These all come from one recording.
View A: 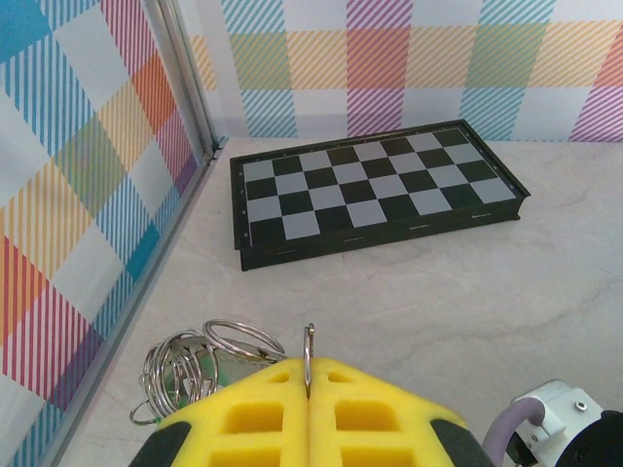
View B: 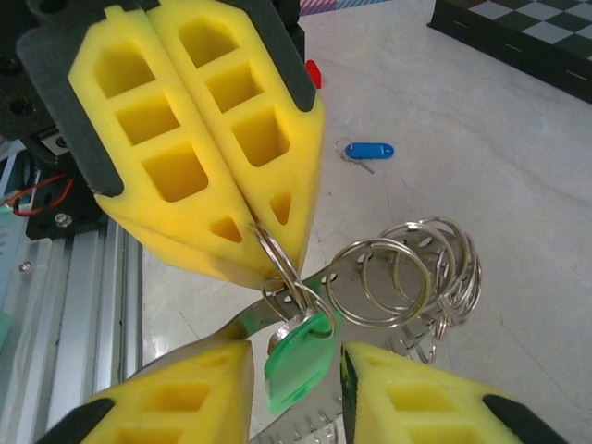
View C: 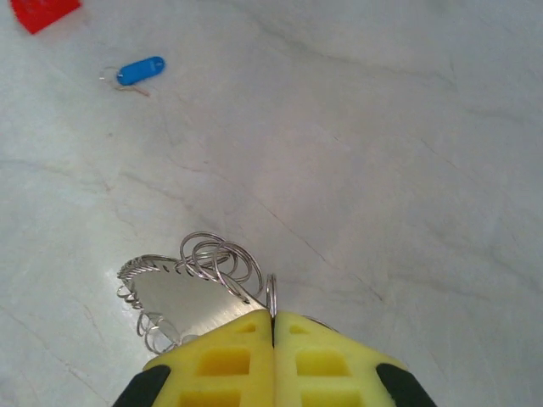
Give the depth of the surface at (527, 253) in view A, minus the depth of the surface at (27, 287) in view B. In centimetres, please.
14.8 cm
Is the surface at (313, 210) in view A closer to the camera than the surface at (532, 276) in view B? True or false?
False
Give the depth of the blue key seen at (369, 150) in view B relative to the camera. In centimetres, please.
36.7 cm
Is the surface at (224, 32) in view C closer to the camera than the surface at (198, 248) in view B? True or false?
False
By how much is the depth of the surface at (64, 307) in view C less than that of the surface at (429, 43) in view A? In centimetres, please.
27.2 cm
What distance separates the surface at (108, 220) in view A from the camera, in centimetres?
46.6 cm
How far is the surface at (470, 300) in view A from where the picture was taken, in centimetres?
41.0 cm
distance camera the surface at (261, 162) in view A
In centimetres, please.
54.5 cm
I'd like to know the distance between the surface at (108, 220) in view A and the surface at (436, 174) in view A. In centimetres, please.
41.7 cm
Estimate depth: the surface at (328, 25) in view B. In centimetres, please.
55.2 cm
